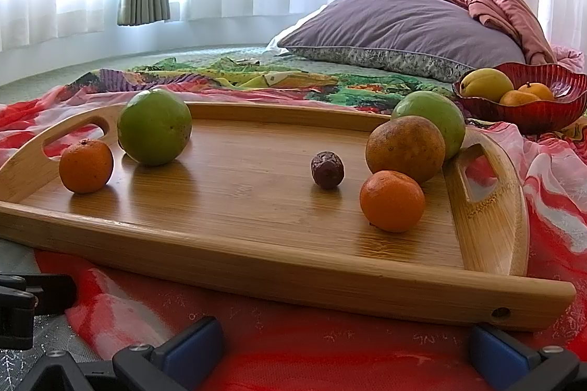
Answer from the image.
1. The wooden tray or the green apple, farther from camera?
green apple
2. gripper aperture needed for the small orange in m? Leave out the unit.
0.034
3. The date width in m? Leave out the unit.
0.021
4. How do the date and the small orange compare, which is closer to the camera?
small orange
